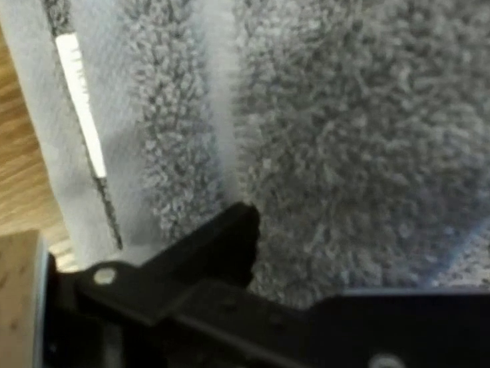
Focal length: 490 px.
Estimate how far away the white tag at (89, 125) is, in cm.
13.9
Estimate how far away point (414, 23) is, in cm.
11.3
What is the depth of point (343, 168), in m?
0.127
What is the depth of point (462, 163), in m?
0.118
